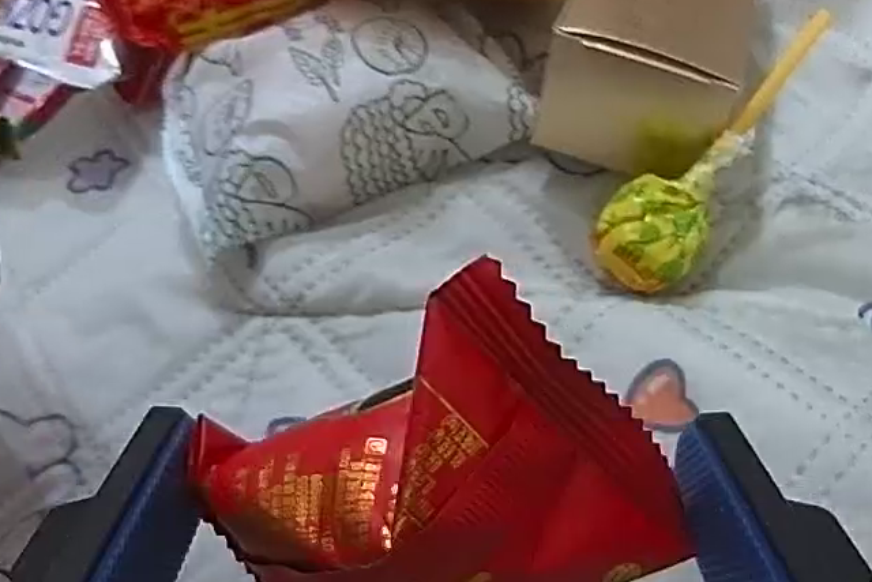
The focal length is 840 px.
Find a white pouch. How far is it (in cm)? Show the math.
Location: (352, 111)
Opposite edges: (169, 176), (500, 42)
Apparent span = √((500 - 169)² + (176 - 42)²) = 357 px
Physical span ≈ 9.6 cm
Distance from the camera = focal length · physical span / apparent span = 840 · 9.6 / 357 = 22.6 cm
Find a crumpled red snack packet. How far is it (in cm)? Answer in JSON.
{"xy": [447, 479], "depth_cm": 9.2}
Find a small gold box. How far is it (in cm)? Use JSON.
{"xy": [651, 29], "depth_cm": 18.7}
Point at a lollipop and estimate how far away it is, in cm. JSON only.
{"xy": [651, 226], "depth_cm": 17.8}
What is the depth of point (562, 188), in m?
0.21
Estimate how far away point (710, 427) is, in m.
0.10
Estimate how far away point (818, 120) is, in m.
0.21
